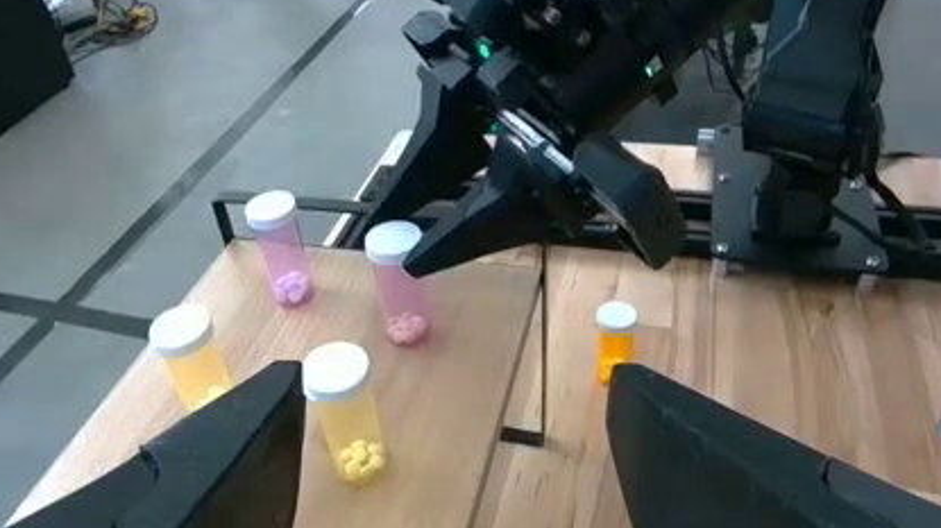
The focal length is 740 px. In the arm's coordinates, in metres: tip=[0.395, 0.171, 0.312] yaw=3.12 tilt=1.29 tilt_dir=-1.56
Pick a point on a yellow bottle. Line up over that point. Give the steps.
Yellow bottle: at (336, 363)
Spot straight below the gripper: below the image
Offset right in the image ~ -0.051 m
Offset up in the image ~ 0.128 m
Image right, in the arm's axes = (cos(yaw), sin(yaw)) = (cos(3.12), sin(3.12)) = (-1.000, 0.022)
Image up, in the arm's axes = (-sin(yaw), cos(yaw)) = (-0.022, -1.000)
Move = offset right * image right + offset up * image up = -0.051 * (-1.000, 0.022) + 0.128 * (-0.022, -1.000) = (0.048, -0.129) m
Goal = tip + move = (0.395, 0.171) + (0.048, -0.129) = (0.443, 0.042) m
Length of the move = sqrt(0.048**2 + (-0.129)**2) = 0.138 m
Lined up already (within 0.02 m)? 0.138 >= 0.02, so no
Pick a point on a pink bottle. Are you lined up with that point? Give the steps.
Pink bottle: at (270, 211)
Spot straight below the gripper: below the image
Offset right in the image ~ -0.093 m
Offset up in the image ~ 0.243 m
Image right, in the arm's axes = (cos(yaw), sin(yaw)) = (cos(3.12), sin(3.12)) = (-1.000, 0.022)
Image up, in the arm's axes = (-sin(yaw), cos(yaw)) = (-0.022, -1.000)
Move = offset right * image right + offset up * image up = -0.093 * (-1.000, 0.022) + 0.243 * (-0.022, -1.000) = (0.088, -0.245) m
Goal = tip + move = (0.395, 0.171) + (0.088, -0.245) = (0.483, -0.074) m
Length of the move = sqrt(0.088**2 + (-0.245)**2) = 0.260 m
Lined up (within 0.02 m)? 0.260 >= 0.02, so no
